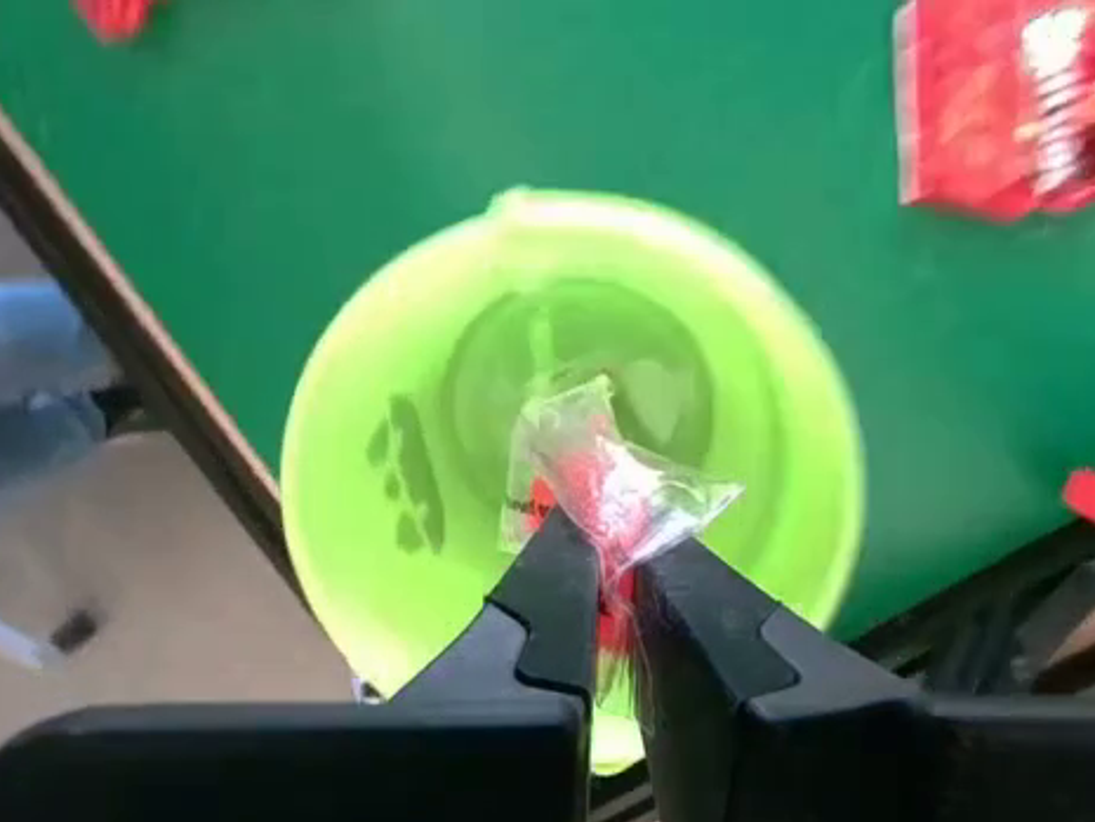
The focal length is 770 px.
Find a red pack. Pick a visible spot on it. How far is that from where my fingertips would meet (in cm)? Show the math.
Where the fingertips would meet: at (630, 548), depth ≈ 10.9 cm
Red pack: at (1006, 60), depth ≈ 25.9 cm
Forward = object depth - fingertip depth = 25.9 - 10.9 = 15.0 cm
Right of the fingertips ≈ 14.3 cm
Down from the fingertips ≈ -14.0 cm
Distance = sqrt(forward^2 + right^2 + down^2) = sqrt(15.0^2 + 14.3^2 + (-14.0)^2) = 25.0 cm
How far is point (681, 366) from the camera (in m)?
0.289
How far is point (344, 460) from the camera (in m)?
0.216
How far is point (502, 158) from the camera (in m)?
0.284
